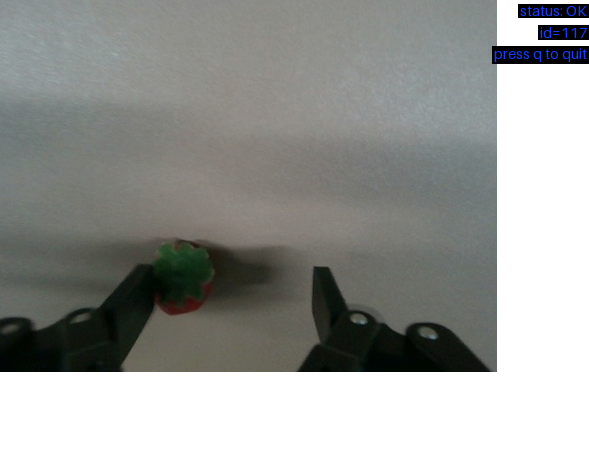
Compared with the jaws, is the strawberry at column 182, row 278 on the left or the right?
left

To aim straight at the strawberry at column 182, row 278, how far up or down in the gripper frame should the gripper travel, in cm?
up: 1.3

